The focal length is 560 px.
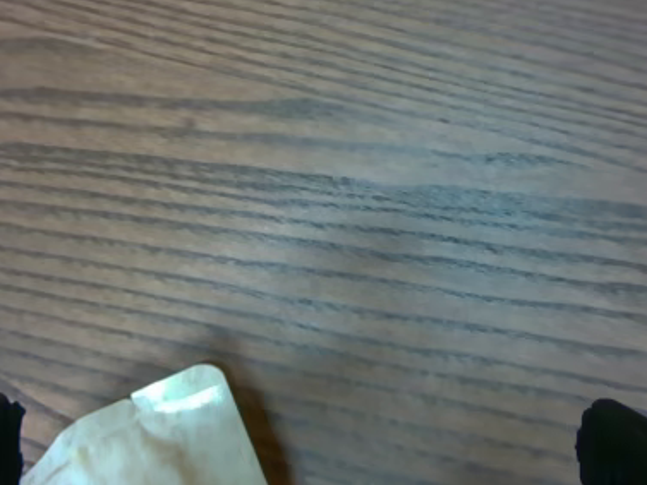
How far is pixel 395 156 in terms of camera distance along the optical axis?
0.184 meters

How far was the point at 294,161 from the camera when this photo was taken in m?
0.187

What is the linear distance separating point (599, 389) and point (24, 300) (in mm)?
190

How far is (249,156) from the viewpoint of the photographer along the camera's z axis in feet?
0.618

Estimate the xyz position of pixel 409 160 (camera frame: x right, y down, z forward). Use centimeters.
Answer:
(2.8, -2.7, 18.3)

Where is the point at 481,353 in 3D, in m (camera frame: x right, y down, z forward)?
(0.049, 0.035, 0.176)

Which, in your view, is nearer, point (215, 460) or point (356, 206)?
point (215, 460)

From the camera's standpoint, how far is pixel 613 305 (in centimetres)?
17.4

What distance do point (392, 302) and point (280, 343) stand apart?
0.038 m

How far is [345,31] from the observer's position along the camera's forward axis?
0.622ft

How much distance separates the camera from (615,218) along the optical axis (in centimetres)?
17.6

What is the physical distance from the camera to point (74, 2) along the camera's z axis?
199mm

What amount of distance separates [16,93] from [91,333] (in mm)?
92

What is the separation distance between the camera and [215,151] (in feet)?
0.622

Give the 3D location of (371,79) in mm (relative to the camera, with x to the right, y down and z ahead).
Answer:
(16, -55, 187)

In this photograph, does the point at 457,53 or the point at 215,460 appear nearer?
the point at 215,460

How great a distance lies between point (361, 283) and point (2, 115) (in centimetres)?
14.3

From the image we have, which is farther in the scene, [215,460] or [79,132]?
[79,132]

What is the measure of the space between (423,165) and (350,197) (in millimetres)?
26

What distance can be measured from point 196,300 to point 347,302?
1.97 inches

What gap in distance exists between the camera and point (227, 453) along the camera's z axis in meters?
0.163
